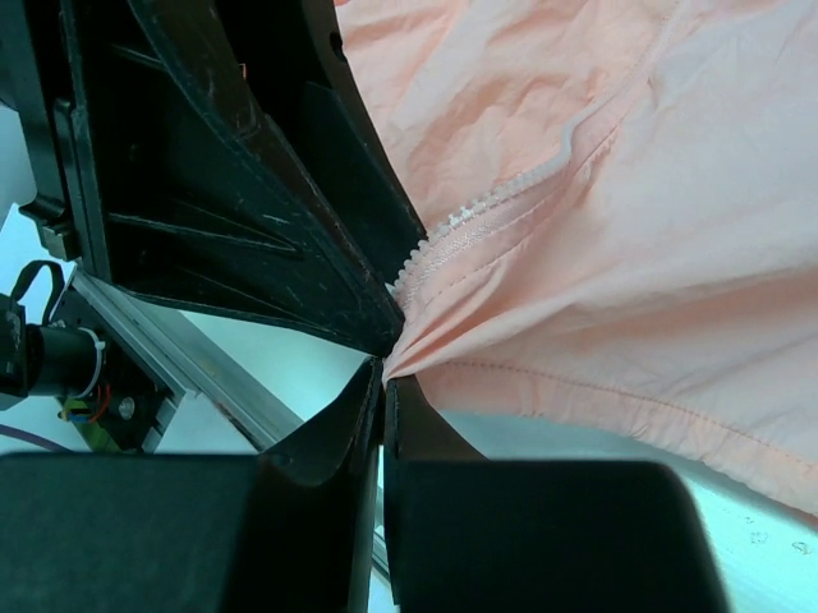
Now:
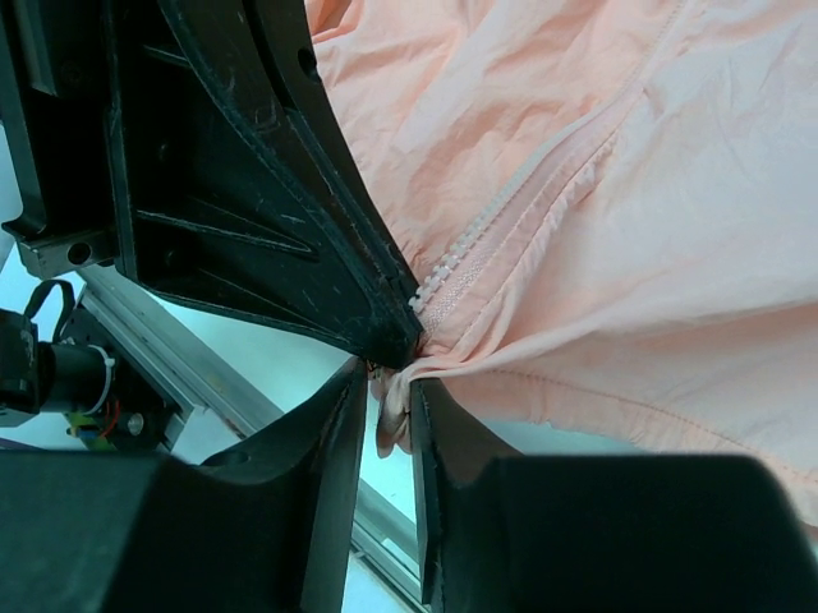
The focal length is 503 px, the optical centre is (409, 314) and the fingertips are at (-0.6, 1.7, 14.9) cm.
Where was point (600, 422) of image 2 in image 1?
[598, 416]
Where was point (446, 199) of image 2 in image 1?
[445, 178]
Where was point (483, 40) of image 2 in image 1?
[485, 10]
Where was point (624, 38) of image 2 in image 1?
[634, 8]
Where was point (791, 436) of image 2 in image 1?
[805, 426]
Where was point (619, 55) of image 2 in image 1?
[629, 25]
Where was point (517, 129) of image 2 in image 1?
[520, 104]
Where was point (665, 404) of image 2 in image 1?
[668, 396]
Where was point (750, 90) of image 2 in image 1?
[763, 68]
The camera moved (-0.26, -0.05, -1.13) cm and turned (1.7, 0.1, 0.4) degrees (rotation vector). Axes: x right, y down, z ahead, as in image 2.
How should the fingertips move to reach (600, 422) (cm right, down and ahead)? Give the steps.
In image 1: (598, 416)
Lens distortion: small
With the camera's turn undone = (598, 416) rotated by (-1.7, -0.1, -0.4) degrees = (599, 430)
Parallax in y = 430 - 422 = 8 px, too small to triangulate
Depth ≈ 21.1 cm
Right of the camera = (x - centre x) * depth / focal length = (600 - 409) * 21.1 / 503 = 8.0 cm
Down from the camera = (y - centre y) * depth / focal length = (422 - 314) * 21.1 / 503 = 4.5 cm
From the fingertips = (right, down, depth) - fingertips = (8.0, 4.5, 21.1) - (-0.6, 1.7, 14.9) = (8.6, 2.8, 6.2) cm
If I closed now, would that point be between the fingertips? no
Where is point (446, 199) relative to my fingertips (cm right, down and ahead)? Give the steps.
In image 1: (445, 178)
Lens distortion: small
With the camera's turn undone = (445, 178) rotated by (-1.7, -0.1, -0.4) degrees = (443, 194)
Parallax in y = 194 - 199 = -5 px, too small to triangulate
Depth ≈ 32.1 cm
Right of the camera = (x - centre x) * depth / focal length = (446 - 409) * 32.1 / 503 = 2.4 cm
Down from the camera = (y - centre y) * depth / focal length = (199 - 314) * 32.1 / 503 = -7.3 cm
From the fingertips = (right, down, depth) - fingertips = (2.4, -7.3, 32.1) - (-0.6, 1.7, 14.9) = (3.0, -9.0, 17.2) cm
If I closed now, would that point be between the fingertips? no
